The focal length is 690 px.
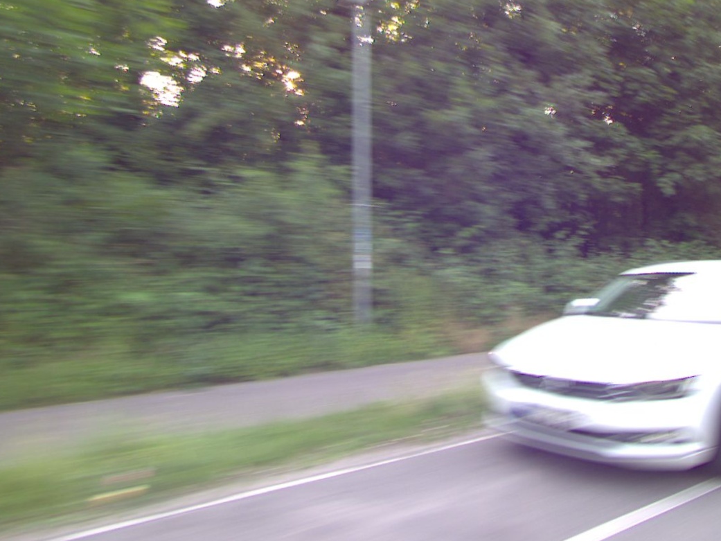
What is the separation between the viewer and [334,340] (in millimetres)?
10219

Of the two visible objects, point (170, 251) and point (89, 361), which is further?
point (170, 251)

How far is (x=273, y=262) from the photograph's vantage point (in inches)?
415

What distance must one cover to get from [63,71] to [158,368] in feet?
12.5

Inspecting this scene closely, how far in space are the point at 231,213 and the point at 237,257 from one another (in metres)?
0.65

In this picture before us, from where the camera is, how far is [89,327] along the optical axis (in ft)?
29.5

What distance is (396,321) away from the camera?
1117cm

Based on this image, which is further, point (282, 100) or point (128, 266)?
point (282, 100)

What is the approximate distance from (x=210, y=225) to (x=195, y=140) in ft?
24.8

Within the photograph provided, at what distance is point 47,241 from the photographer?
1030 centimetres

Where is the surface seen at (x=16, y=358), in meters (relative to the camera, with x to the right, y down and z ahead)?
(-3.82, 0.94, 8.16)

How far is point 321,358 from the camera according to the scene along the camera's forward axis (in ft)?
31.9

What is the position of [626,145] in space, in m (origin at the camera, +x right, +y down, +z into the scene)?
(7.44, -3.35, 18.52)

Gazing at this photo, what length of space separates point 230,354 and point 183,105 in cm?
882

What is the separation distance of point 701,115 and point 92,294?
17.7 m

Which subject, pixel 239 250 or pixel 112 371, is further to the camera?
pixel 239 250

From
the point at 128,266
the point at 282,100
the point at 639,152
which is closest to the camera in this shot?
the point at 128,266

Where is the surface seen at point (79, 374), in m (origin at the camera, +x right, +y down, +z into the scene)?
(-3.13, 1.12, 8.15)

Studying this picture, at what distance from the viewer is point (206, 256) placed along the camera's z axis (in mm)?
9634

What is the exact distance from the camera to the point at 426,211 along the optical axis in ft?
44.0

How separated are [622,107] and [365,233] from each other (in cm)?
1427

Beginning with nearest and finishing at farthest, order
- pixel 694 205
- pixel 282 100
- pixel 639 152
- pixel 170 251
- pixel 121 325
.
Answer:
1. pixel 121 325
2. pixel 170 251
3. pixel 282 100
4. pixel 639 152
5. pixel 694 205

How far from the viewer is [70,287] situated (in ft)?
30.3
